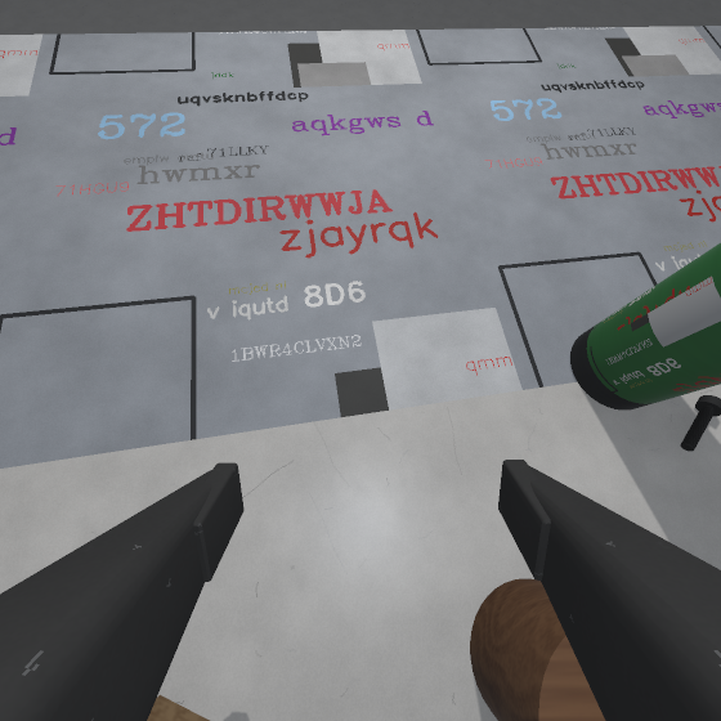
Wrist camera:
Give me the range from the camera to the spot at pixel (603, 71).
31 cm
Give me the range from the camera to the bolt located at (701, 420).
19 cm
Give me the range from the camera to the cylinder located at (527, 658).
12 cm
